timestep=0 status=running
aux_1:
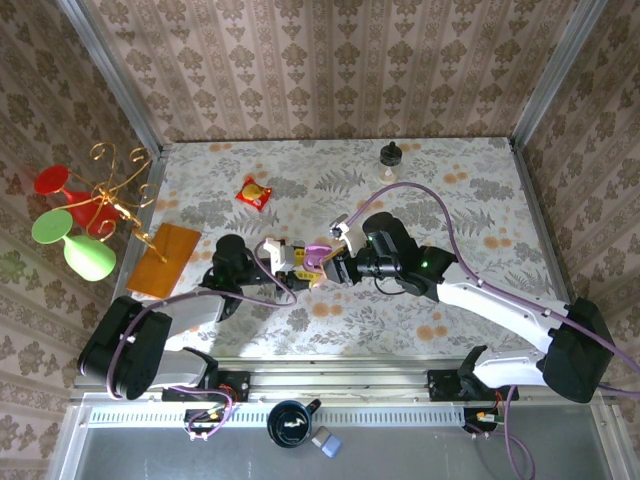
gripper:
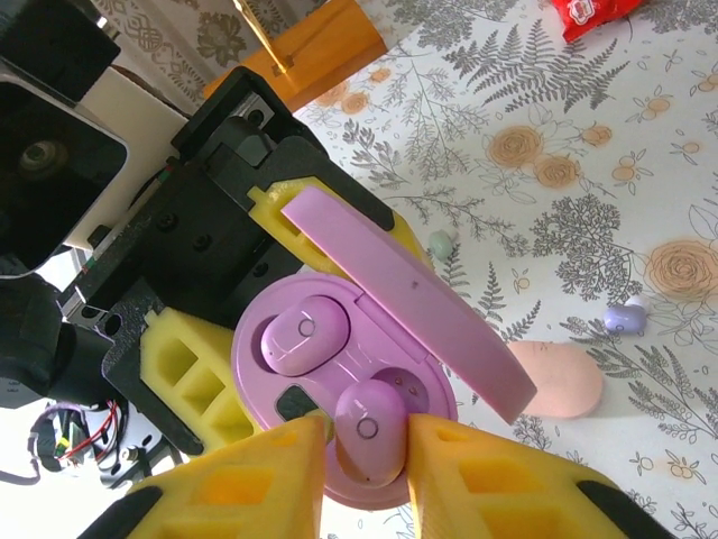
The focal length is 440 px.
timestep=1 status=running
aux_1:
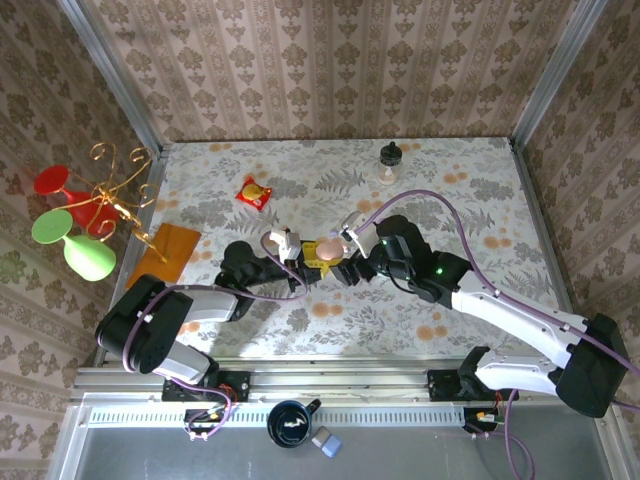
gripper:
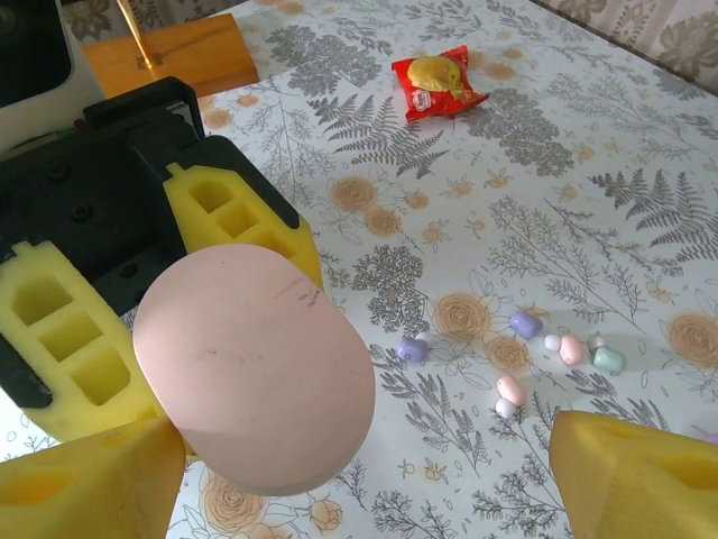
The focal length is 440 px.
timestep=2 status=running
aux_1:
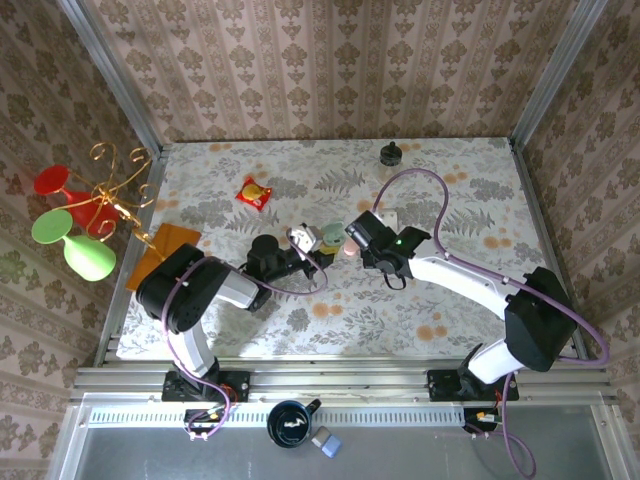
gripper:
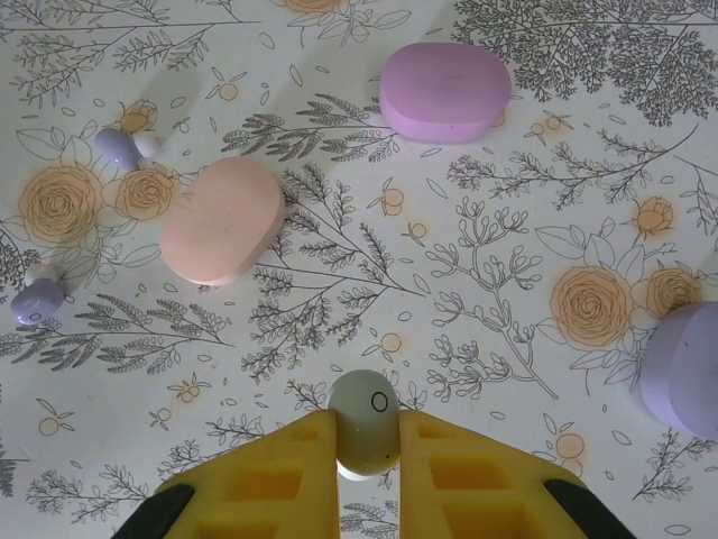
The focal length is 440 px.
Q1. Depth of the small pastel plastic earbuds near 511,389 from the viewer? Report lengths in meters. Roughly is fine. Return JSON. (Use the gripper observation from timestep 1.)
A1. {"answer_m": 0.29}

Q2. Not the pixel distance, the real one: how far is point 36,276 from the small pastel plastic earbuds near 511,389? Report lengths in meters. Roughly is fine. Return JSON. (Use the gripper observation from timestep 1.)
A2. {"answer_m": 0.27}

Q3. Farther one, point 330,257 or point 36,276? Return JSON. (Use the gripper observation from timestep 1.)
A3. {"answer": "point 330,257"}

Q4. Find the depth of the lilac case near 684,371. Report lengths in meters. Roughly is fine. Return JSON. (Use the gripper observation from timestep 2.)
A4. {"answer_m": 0.18}

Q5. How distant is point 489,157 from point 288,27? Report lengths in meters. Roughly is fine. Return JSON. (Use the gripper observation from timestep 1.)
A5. {"answer_m": 0.31}

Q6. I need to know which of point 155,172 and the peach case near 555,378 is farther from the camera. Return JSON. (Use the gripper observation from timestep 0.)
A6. {"answer": "peach case near 555,378"}

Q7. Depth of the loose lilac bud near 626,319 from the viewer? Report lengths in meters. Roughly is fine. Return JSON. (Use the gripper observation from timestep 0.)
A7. {"answer_m": 0.25}

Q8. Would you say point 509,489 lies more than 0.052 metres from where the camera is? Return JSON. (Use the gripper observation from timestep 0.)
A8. {"answer": true}

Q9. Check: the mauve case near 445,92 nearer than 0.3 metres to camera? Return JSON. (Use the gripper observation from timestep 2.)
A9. {"answer": true}

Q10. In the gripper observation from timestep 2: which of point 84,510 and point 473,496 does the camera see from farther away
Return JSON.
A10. {"answer": "point 84,510"}

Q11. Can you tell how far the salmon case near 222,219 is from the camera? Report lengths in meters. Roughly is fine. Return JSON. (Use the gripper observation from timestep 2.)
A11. {"answer_m": 0.18}

